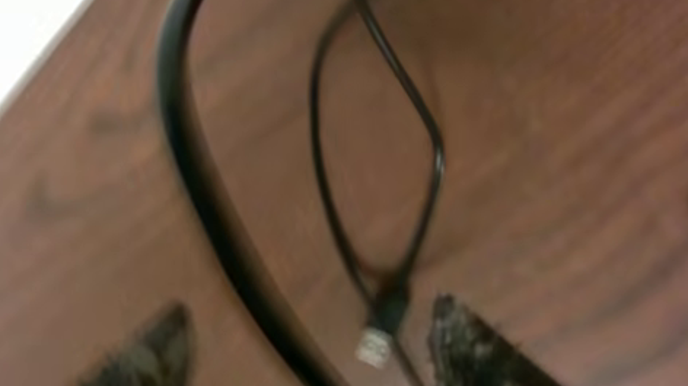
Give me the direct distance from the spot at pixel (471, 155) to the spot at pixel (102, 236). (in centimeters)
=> 22.5
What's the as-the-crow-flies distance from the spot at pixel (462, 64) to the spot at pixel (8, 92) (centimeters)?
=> 29.4
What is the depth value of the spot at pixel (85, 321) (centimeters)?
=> 29.2
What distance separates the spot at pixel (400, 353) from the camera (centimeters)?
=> 22.9
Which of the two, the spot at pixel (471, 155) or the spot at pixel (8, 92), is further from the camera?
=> spot at pixel (8, 92)
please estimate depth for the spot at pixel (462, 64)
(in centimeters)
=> 21.9
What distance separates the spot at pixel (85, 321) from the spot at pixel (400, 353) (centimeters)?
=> 20.3
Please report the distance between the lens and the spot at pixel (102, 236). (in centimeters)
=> 28.7
